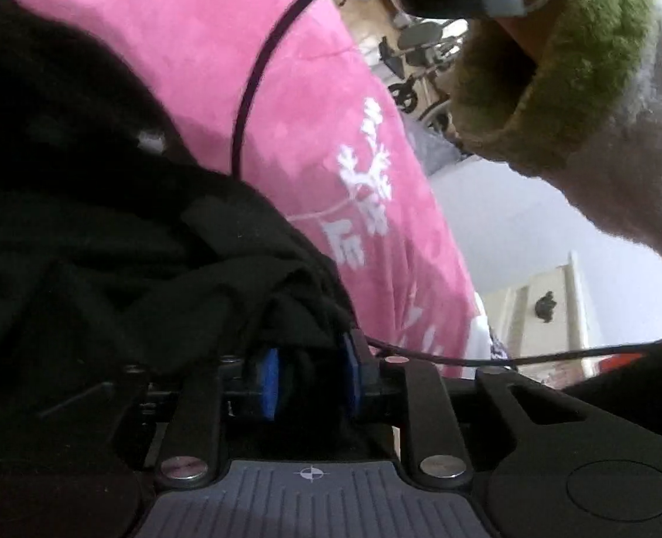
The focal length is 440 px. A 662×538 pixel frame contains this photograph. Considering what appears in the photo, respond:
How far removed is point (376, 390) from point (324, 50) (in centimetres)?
33.3

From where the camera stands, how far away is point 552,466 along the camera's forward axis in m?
0.059

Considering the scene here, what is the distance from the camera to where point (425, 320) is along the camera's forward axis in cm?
34.0

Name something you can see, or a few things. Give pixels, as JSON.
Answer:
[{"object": "black cable", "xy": [253, 75]}, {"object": "black garment", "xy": [19, 204]}, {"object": "green-cuffed sleeve", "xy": [576, 46]}]

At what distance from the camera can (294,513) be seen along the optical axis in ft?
0.172

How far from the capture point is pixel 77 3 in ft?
0.528

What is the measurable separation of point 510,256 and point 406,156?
0.825 m

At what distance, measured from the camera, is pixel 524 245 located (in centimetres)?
110.1

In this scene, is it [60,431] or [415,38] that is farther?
[415,38]

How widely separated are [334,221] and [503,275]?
948 millimetres

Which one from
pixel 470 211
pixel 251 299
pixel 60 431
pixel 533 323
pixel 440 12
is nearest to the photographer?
pixel 60 431

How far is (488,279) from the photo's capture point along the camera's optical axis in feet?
3.645

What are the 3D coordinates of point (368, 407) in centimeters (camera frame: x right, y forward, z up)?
(0.9, 10.1, -3.3)

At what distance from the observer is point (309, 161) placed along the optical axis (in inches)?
10.69

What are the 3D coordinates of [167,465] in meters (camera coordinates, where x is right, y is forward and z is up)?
(-0.026, 0.062, -0.032)

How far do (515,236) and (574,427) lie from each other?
1168 millimetres

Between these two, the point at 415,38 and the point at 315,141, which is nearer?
the point at 315,141

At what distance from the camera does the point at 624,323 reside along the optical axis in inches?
32.79
